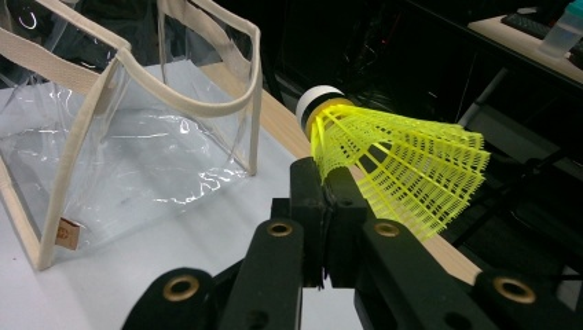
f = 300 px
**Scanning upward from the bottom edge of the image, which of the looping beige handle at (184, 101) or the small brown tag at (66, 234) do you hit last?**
the looping beige handle

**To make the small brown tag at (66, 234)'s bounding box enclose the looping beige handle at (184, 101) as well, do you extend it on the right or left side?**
right

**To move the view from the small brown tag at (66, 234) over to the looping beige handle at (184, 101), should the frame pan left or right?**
right

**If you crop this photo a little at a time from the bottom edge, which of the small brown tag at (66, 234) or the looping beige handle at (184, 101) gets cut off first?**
the small brown tag

